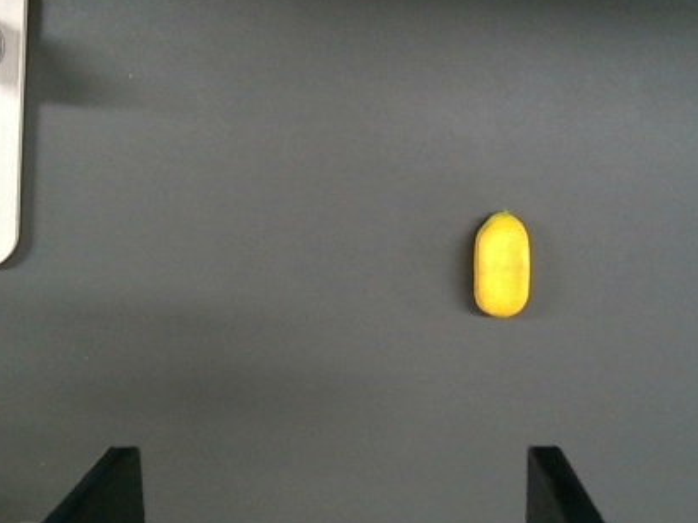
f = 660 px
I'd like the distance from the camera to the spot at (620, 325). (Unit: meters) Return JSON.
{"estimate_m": 0.574}
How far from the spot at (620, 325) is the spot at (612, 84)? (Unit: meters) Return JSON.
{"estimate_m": 0.210}
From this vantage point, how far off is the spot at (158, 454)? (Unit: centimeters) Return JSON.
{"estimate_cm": 61.6}
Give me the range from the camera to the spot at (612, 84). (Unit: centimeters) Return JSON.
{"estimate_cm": 53.9}
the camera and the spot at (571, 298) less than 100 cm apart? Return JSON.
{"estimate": true}
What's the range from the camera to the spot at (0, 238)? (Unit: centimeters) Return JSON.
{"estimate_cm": 58.8}
